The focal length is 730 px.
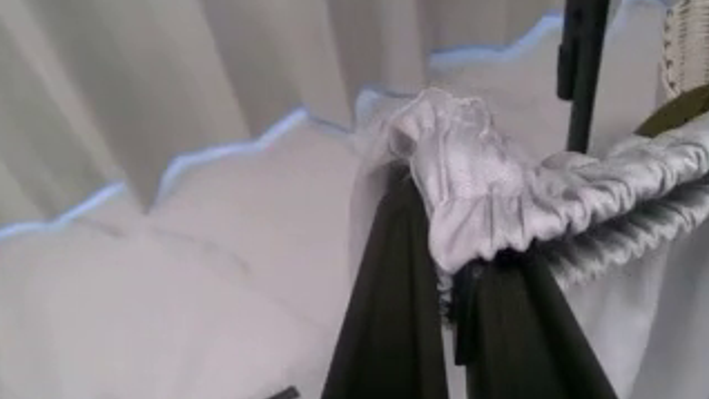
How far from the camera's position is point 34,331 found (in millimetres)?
1247

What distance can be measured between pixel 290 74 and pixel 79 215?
19.23 inches

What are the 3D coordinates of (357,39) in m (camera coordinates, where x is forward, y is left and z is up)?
(1.365, -0.009, 0.301)

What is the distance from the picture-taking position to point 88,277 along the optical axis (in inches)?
51.46

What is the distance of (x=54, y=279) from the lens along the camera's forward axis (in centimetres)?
131.4

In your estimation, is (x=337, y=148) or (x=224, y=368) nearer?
(x=224, y=368)

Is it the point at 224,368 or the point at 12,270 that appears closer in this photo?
the point at 224,368

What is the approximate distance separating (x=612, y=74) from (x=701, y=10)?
564 mm

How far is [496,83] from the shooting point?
1487 mm

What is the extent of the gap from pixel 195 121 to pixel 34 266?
1.301 feet

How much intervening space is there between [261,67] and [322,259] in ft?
1.269

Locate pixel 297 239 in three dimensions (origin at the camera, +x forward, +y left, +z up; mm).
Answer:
(1299, 99, -72)

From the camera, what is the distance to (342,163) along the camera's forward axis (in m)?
1.392

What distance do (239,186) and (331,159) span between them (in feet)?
0.601

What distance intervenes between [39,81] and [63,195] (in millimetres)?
243

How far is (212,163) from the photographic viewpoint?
144.9cm

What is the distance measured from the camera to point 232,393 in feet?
3.666

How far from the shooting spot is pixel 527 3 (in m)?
1.482

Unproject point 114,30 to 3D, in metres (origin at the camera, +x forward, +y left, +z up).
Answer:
(1.217, 0.395, 0.281)

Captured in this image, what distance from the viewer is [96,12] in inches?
46.55
